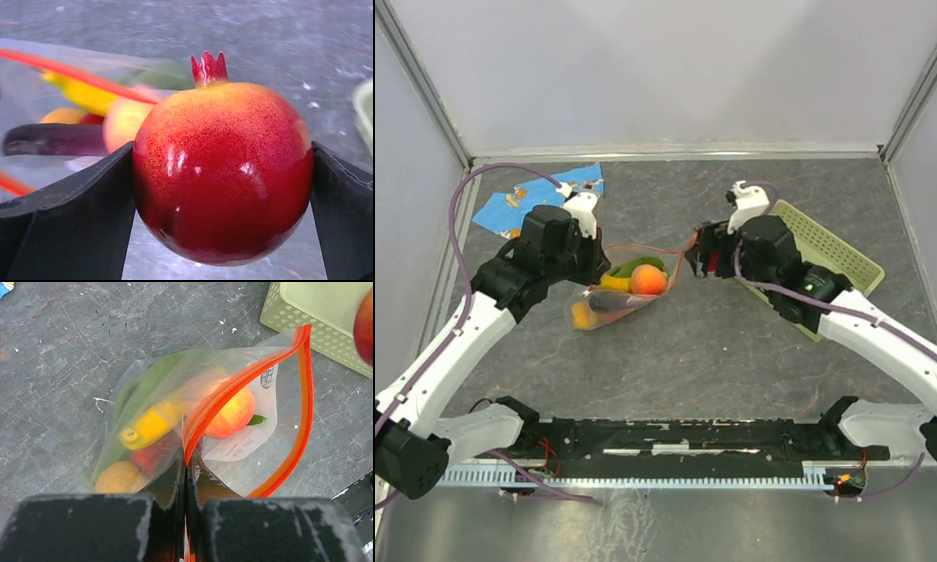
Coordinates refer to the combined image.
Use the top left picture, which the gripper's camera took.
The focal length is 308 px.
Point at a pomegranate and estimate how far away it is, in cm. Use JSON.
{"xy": [224, 172], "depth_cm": 10.2}
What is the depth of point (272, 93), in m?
0.129
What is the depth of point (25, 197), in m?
0.078
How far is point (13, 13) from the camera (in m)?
0.549
